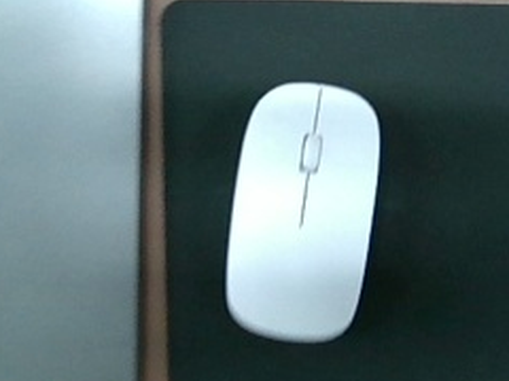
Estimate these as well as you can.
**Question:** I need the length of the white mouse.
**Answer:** 114mm or so.

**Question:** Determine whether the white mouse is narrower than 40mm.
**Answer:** no

